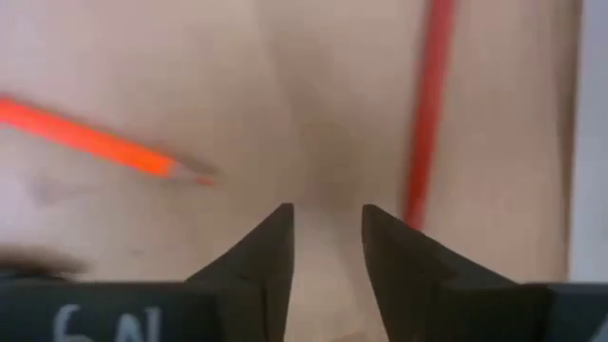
the orange pencil at pixel (28, 119) left/right of gripper = left
